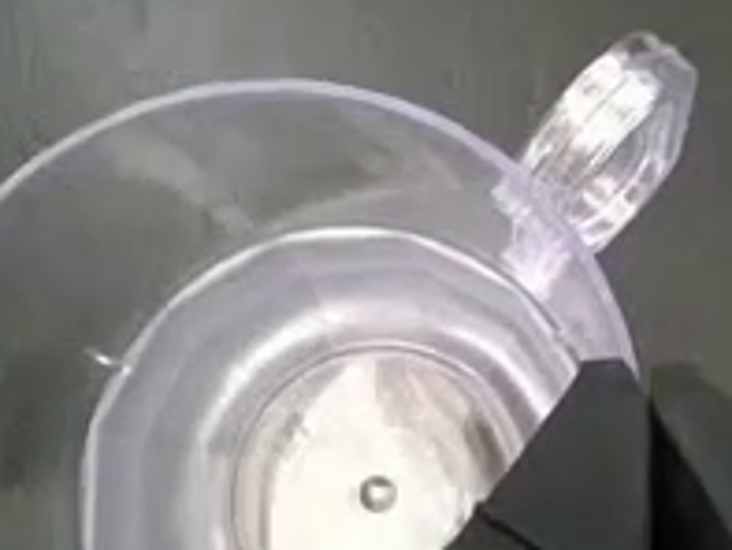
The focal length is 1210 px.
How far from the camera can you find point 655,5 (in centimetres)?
19.7

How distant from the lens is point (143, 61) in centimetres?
22.2

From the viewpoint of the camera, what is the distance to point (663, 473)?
86 millimetres

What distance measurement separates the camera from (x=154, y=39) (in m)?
0.22

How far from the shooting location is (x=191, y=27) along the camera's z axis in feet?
0.73

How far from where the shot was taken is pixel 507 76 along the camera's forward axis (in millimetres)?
201

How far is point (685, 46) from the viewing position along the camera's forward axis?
19.4 cm

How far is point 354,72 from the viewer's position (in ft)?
0.69

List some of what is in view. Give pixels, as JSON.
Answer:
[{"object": "glass cup", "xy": [228, 429]}]

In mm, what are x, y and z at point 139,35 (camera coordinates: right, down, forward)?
(-40, -44, 223)
